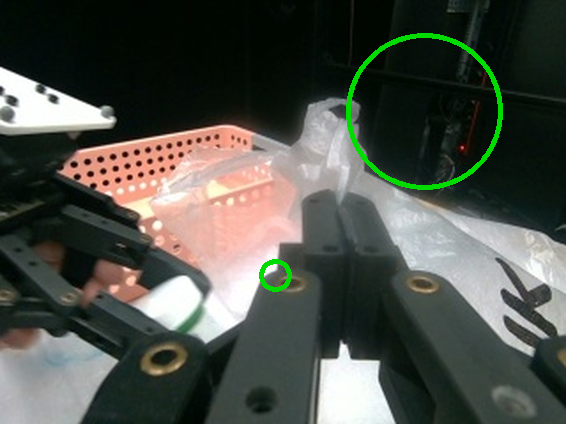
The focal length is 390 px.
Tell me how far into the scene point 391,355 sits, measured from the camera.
0.074m
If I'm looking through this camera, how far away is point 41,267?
0.171m
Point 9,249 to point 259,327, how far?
0.158m
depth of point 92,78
1.062m
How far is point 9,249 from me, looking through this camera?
0.170m
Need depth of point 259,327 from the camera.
0.059m
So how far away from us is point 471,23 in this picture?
1.692m
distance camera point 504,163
1.716m
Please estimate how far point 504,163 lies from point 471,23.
0.654m
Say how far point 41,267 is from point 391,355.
0.159m
